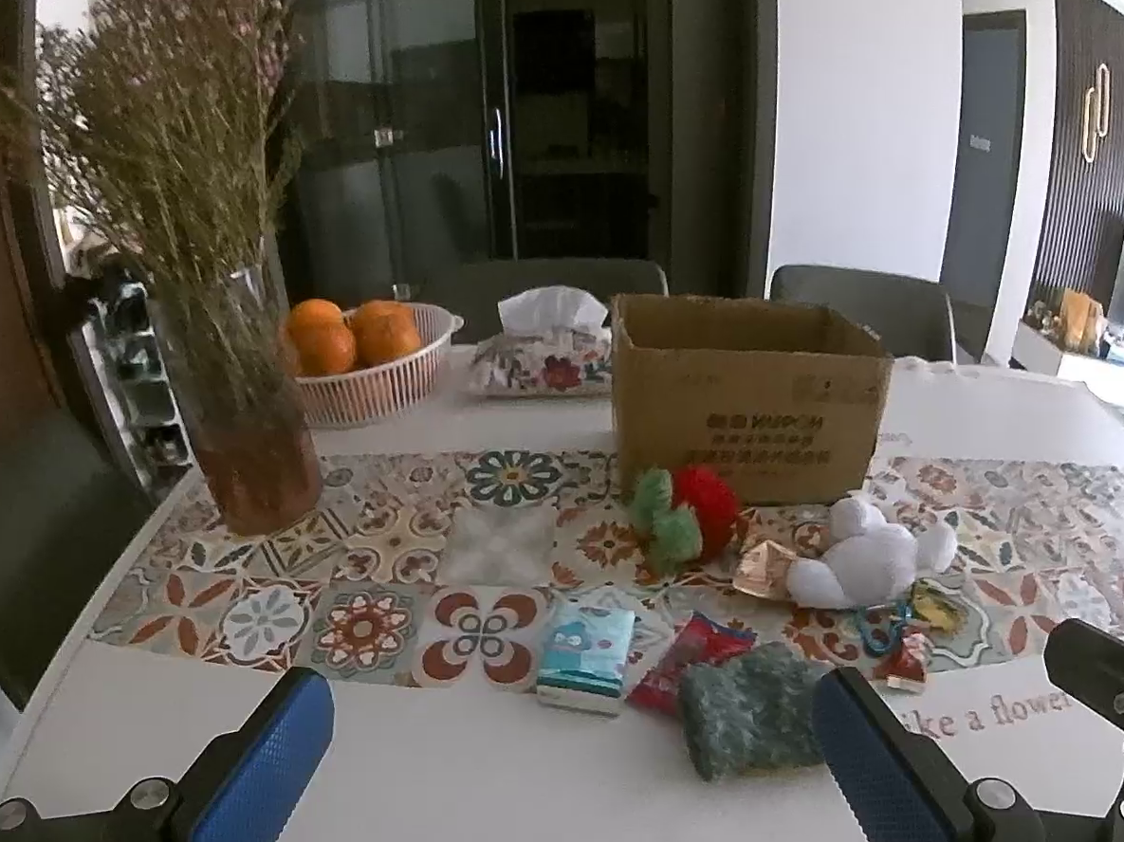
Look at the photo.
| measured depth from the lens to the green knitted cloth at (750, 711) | 31.8 centimetres |
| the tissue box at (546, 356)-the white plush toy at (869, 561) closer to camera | the white plush toy |
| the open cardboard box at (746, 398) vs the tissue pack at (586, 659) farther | the open cardboard box |
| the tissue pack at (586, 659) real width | 5.6 centimetres |
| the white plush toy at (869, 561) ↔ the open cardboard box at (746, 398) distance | 16.1 centimetres |
